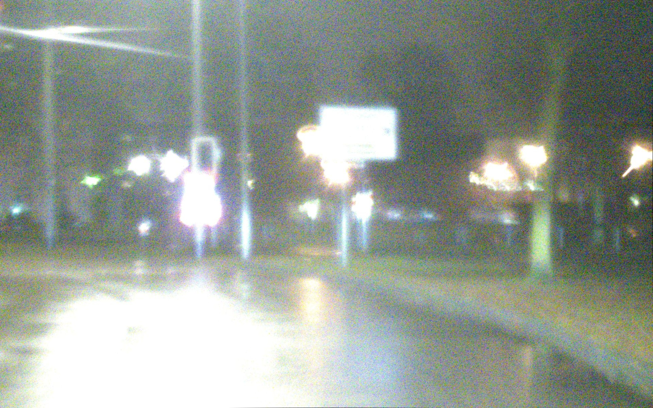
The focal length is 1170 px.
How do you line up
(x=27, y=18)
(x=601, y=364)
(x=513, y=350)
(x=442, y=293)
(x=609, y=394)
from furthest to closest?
(x=27, y=18) → (x=442, y=293) → (x=513, y=350) → (x=601, y=364) → (x=609, y=394)

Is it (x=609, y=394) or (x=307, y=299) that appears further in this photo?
(x=307, y=299)

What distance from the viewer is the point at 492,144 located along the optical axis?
80.9 ft

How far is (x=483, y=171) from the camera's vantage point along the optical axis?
2454 centimetres

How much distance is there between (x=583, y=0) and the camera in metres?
19.7

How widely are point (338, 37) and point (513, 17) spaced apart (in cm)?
470

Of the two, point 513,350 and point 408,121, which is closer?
point 513,350

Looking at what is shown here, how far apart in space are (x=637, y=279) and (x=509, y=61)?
4.57 metres

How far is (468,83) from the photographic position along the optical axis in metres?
24.5

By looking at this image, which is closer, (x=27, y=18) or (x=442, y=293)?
(x=442, y=293)

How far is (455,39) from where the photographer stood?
21.2 metres

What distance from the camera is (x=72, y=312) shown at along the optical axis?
15.9 meters

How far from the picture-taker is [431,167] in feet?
81.5

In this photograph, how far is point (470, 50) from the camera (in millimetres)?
21513

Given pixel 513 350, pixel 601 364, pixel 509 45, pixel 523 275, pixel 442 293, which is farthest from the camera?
pixel 523 275

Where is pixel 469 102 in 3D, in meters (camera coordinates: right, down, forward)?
(3.07, -2.05, 24.62)

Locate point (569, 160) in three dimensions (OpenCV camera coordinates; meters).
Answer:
(4.13, -0.65, 19.68)

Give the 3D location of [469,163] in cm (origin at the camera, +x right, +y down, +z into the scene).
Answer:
(308, -77, 2472)

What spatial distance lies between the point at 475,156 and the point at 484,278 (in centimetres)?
307

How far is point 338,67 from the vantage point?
79.5 ft

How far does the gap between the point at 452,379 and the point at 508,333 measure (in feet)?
11.7

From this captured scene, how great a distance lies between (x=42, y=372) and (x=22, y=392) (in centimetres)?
122

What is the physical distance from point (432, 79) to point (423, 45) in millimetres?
732
